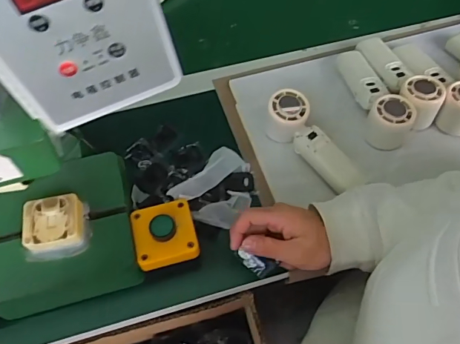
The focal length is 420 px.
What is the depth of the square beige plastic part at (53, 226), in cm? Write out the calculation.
Edge pixels: (22, 222), (84, 222)
Real size: about 6.8 cm
Size in pixels = 84 - 22 = 62 px
Distance = focal length * real size / size in pixels = 420 * 6.8 / 62 = 46.1 cm
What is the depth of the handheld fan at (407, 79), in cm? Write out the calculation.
Edge pixels: (368, 38), (430, 125)
Real size: about 15.5 cm
Size in pixels = sqrt((430 - 368)^2 + (125 - 38)^2) = 107 px
Distance = focal length * real size / size in pixels = 420 * 15.5 / 107 = 60.8 cm
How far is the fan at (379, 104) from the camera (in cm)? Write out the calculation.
Edge pixels: (357, 50), (396, 149)
Real size: about 15.0 cm
Size in pixels = sqrt((396 - 357)^2 + (149 - 50)^2) = 106 px
Distance = focal length * real size / size in pixels = 420 * 15.0 / 106 = 59.4 cm
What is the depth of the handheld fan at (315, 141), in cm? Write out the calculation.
Edge pixels: (272, 94), (343, 192)
Real size: about 15.9 cm
Size in pixels = sqrt((343 - 272)^2 + (192 - 94)^2) = 121 px
Distance = focal length * real size / size in pixels = 420 * 15.9 / 121 = 55.2 cm
